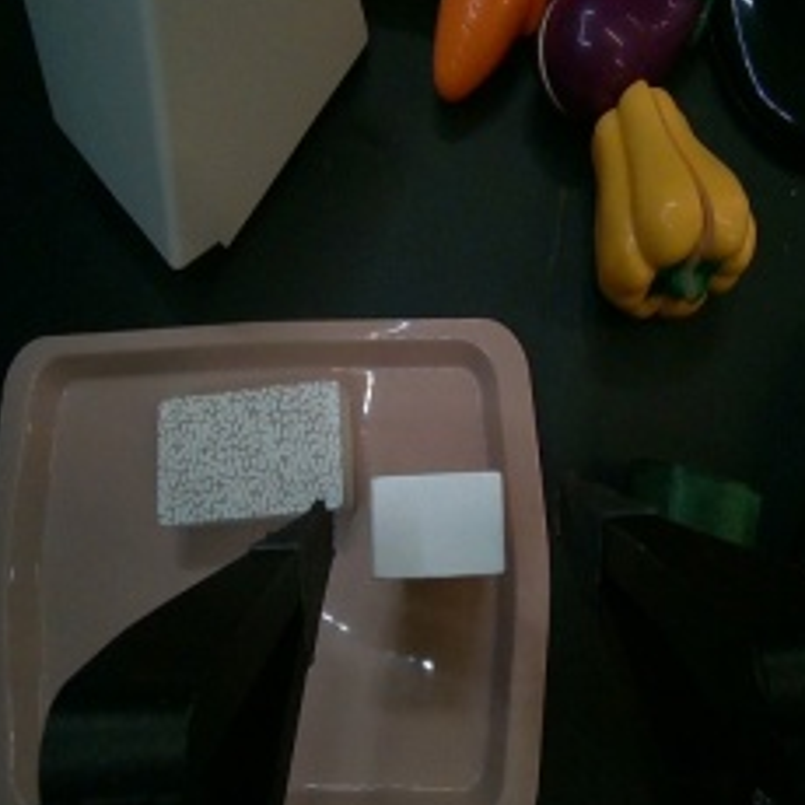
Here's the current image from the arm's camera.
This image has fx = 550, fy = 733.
### Which has the lower depth value, the carrot @ (495, 19) or the yellow pepper @ (670, 204)?
Pretty sure it's the yellow pepper.

### What depth does the camera see the speckled grey-white block @ (246, 449) at?
It's 0.180 meters away.

### Guess how far the white box @ (197, 103) is from the lens.
Somewhere near 0.168 meters.

